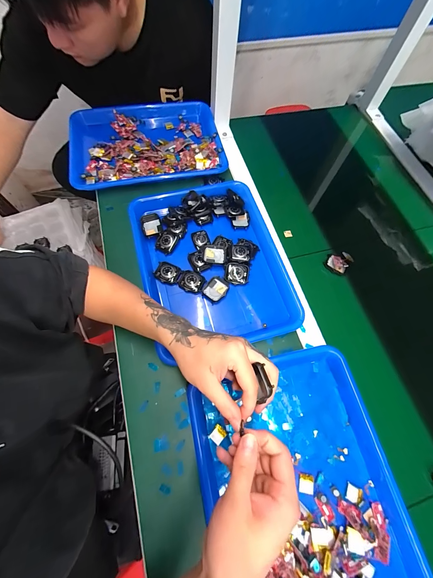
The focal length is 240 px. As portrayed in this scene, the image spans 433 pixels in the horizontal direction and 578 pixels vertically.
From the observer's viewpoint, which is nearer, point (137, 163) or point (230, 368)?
point (230, 368)

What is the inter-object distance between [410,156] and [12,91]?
1.083 m

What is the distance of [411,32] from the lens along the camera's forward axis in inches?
20.69

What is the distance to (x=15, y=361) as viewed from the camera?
11.12 inches

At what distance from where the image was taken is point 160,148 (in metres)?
0.552

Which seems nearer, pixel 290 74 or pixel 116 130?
pixel 116 130

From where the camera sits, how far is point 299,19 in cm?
96.3

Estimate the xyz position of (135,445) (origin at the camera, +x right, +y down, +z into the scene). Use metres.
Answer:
(-0.116, 0.224, 0.348)

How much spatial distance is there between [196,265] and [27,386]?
29.2 centimetres

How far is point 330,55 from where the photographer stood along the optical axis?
104.2cm

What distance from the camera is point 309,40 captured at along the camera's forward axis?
37.86 inches

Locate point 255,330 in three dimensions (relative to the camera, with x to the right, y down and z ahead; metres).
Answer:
(0.067, 0.070, 0.414)

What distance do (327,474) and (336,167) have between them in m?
0.863

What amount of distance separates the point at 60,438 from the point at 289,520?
0.975 ft

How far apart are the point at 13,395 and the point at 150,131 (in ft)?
2.075

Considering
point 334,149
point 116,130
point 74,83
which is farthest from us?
point 334,149

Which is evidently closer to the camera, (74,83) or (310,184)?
(74,83)

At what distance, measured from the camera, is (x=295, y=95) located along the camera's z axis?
1222 millimetres

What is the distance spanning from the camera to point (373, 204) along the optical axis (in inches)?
27.59

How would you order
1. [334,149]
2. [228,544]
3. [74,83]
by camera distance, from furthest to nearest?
[334,149], [74,83], [228,544]

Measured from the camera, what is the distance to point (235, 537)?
0.646 feet

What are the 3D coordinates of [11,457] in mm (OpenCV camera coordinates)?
(-198, 163, 234)

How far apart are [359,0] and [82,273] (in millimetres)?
1441
